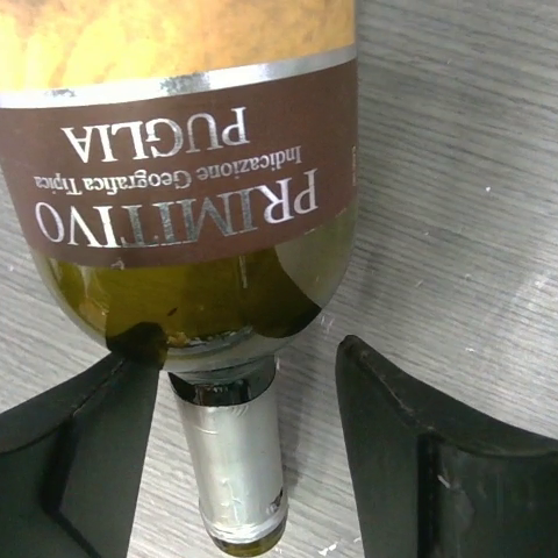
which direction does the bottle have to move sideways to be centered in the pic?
right
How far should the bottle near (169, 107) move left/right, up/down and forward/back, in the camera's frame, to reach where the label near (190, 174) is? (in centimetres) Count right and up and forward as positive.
0.3, -0.9, 0.5
